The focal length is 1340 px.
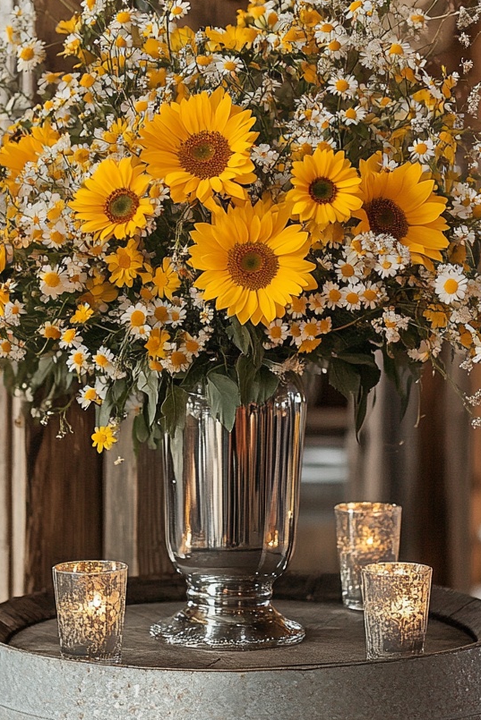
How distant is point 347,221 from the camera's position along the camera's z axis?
1.32 m

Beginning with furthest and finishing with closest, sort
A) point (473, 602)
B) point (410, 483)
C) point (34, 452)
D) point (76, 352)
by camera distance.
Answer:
point (410, 483) → point (34, 452) → point (473, 602) → point (76, 352)

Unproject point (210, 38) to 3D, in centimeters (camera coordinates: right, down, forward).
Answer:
(-3, -35, 144)

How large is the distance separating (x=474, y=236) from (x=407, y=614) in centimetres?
40

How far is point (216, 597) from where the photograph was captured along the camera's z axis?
4.98 ft

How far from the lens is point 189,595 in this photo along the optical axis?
5.10ft

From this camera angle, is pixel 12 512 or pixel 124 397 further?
pixel 12 512

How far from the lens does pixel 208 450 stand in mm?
1453

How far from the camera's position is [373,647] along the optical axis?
4.58ft

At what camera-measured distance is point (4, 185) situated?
1406 millimetres

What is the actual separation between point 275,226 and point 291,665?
0.41m

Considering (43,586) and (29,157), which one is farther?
(43,586)

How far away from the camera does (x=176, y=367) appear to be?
1.34 metres

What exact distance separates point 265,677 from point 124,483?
30.8 inches

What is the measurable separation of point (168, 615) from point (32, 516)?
1.19 ft

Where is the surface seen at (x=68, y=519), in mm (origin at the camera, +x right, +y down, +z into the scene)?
(-253, 234, 1984)

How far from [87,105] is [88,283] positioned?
0.68ft

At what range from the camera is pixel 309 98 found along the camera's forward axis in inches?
53.6

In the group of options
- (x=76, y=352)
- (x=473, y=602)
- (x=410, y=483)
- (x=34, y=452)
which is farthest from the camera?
(x=410, y=483)

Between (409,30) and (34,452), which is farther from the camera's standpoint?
(34,452)

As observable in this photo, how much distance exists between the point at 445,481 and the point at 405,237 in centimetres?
220

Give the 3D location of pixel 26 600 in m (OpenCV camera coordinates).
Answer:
(-0.26, 0.29, 1.65)

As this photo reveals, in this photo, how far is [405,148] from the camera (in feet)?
4.59
